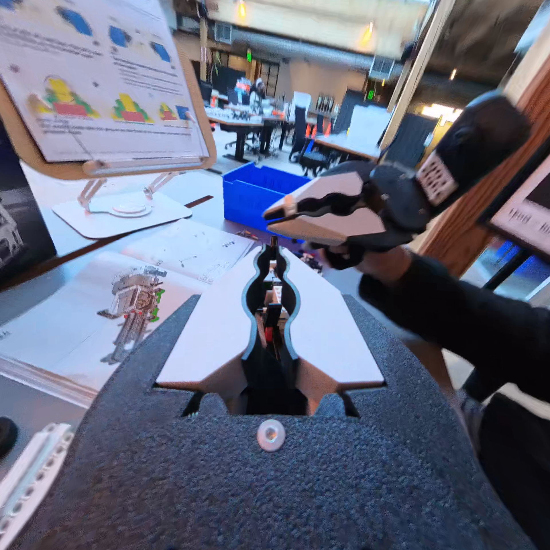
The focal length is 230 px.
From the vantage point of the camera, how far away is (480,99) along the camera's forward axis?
0.155 metres

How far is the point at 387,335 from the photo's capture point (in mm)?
79

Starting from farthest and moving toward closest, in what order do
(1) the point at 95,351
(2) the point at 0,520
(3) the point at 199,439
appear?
(1) the point at 95,351
(2) the point at 0,520
(3) the point at 199,439

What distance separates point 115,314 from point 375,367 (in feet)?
1.038

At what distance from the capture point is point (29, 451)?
17.0 centimetres

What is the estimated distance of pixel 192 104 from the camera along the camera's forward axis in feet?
1.553

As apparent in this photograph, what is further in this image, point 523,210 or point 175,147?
point 523,210

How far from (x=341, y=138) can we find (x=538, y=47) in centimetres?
325.3

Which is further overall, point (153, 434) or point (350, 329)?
point (350, 329)

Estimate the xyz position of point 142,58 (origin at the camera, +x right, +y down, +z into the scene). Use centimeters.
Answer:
(-22.5, -36.8, 39.2)

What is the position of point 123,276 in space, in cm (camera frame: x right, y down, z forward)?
(-20.9, 0.2, 31.9)

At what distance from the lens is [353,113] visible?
3430 mm

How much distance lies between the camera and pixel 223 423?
5.2cm

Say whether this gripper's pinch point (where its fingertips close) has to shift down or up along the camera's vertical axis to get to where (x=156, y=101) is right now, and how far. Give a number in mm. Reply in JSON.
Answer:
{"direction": "up", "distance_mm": 294}

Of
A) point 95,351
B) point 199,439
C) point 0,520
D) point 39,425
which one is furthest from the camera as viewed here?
point 95,351

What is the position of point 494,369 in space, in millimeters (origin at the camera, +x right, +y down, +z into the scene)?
(292, 125, 307)

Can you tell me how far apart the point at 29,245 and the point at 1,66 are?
20.5 centimetres

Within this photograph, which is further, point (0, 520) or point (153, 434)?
point (0, 520)

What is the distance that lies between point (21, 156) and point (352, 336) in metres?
0.418

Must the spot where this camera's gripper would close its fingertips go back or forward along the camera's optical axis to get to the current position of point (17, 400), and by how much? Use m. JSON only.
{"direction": "forward", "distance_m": 0.050}

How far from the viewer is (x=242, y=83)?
4.799 m

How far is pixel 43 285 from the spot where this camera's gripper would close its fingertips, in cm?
34.3

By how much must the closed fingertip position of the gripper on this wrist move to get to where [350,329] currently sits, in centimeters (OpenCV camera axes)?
(2.6, 3.4, -7.2)

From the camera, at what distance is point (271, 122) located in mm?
4025

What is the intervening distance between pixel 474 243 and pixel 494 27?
20.697 ft

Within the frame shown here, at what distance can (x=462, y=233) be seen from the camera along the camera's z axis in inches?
30.07

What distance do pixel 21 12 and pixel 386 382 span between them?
52.6 cm
